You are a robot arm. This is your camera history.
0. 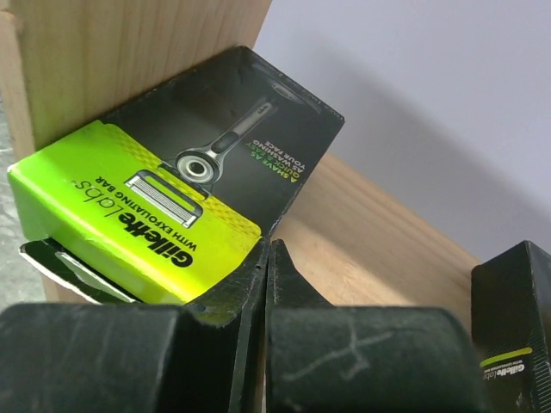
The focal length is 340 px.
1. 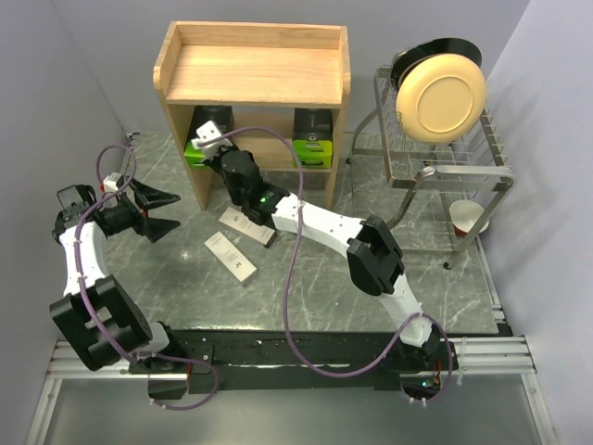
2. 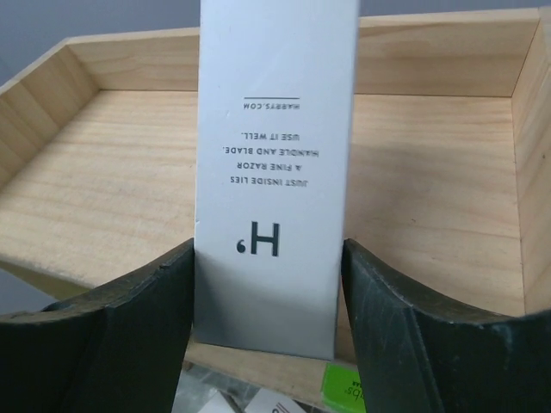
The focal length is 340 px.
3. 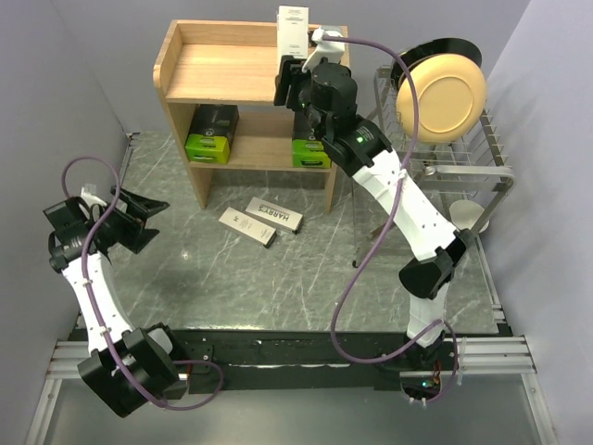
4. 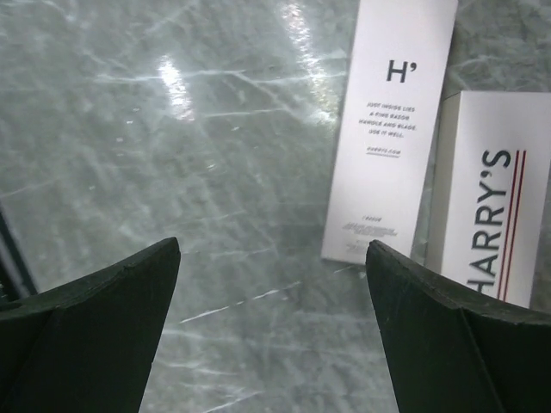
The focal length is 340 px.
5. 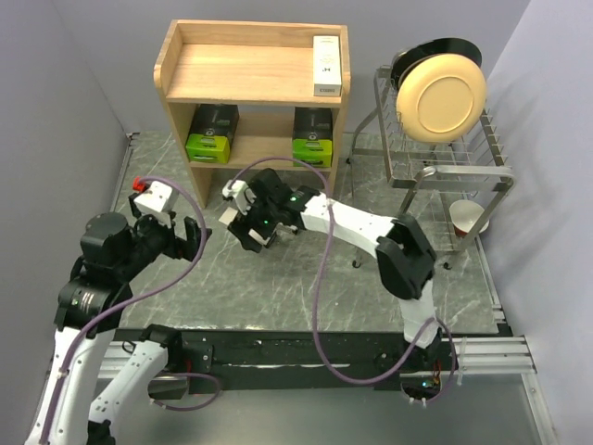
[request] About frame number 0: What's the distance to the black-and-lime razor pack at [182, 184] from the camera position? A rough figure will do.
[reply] 16 cm.
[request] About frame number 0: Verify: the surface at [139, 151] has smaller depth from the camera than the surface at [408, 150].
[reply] Yep.
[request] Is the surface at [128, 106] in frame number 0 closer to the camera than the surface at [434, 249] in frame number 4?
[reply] Yep.
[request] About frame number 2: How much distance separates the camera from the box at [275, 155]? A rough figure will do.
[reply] 12 cm.
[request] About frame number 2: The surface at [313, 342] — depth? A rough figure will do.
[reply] 12 cm.
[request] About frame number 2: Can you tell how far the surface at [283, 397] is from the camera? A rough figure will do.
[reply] 49 cm.
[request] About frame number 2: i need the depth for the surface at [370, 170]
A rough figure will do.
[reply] 21 cm.
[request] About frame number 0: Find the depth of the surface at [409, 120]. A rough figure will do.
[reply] 43 cm.
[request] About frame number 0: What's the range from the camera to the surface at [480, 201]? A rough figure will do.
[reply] 46 cm.
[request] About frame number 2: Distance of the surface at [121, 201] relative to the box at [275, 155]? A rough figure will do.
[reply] 16 cm.
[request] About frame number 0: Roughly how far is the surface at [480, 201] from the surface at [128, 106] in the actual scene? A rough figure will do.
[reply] 46 cm.
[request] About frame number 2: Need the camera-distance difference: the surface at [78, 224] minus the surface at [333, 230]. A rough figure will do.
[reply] 11 cm.
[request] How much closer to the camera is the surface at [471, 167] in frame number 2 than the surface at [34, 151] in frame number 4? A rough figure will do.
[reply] 7 cm.
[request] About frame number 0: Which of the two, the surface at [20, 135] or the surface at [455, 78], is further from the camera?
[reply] The surface at [455, 78].
